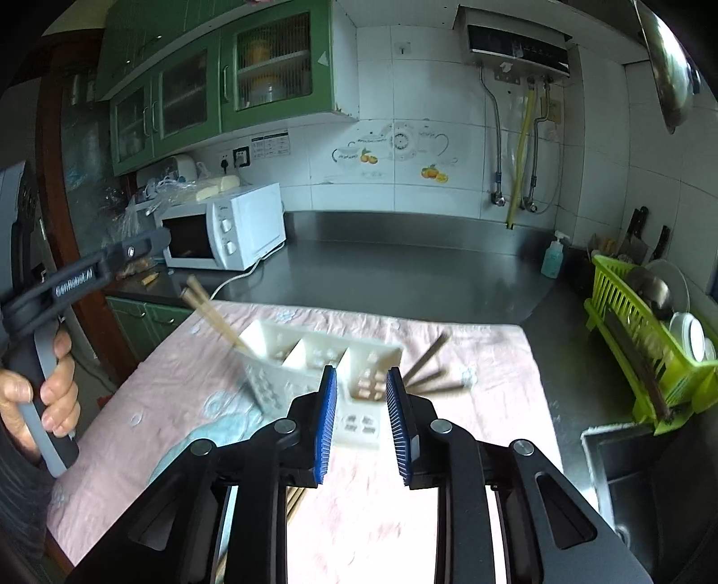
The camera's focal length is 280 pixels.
How far is pixel (347,213) away from pixel (563,465)? Answer in centimetres. Use a full sentence.

As the crow flies, pixel (347,213) to pixel (563,465) is 103.2 centimetres.

How far is pixel (358,322) away from pixel (518,356)? Answer in centimetres. Use a full sentence.

As the crow flies, pixel (358,322) to pixel (518,356) is 33.7 centimetres.

How far is pixel (197,372) away from pixel (389,442)? Answer in centimetres. Use a full sentence.

As the crow flies, pixel (197,372) to pixel (389,442) is 37.5 centimetres.

which one closer to camera, pixel (358,322) or pixel (211,260)? Use a full sentence.

Of pixel (211,260) and pixel (358,322), the one nearer the lens is pixel (358,322).

Tell me the distance from the viewpoint to pixel (518,356). Answer in centimetres. Use a full sentence.

Seen from the camera, pixel (518,356) lies at a depth of 46.4 centimetres.

Pixel (563,465) closer than 70 centimetres to the lens? Reply YES or NO.

YES

Which is farther from the spot the photo was taken from, pixel (389,442) or pixel (347,213)? Use a full sentence.

Looking at pixel (389,442) and pixel (347,213), the one further back is pixel (347,213).

